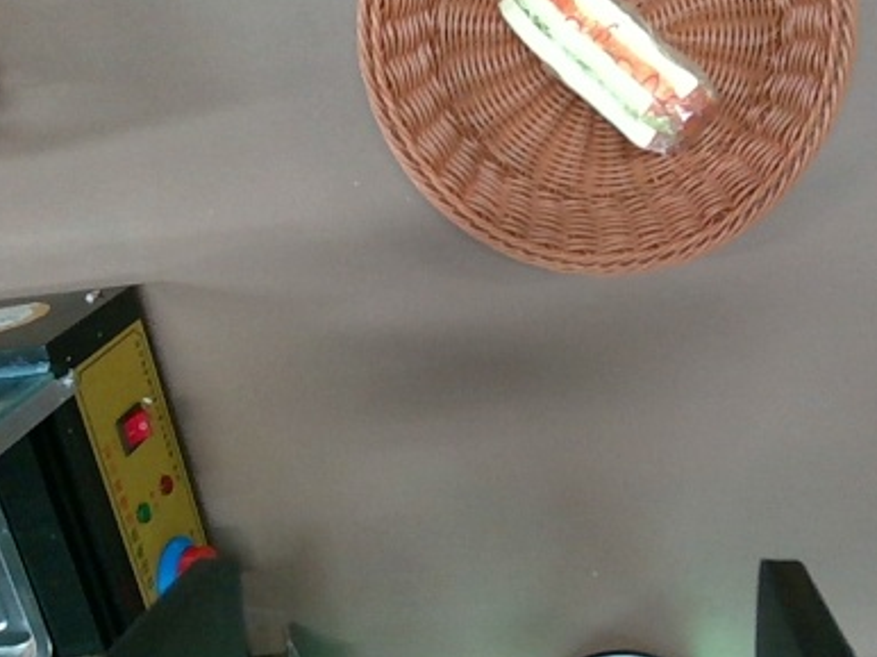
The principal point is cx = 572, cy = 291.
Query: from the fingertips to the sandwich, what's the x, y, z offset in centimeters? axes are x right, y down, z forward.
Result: (2.7, -18.5, 31.7)
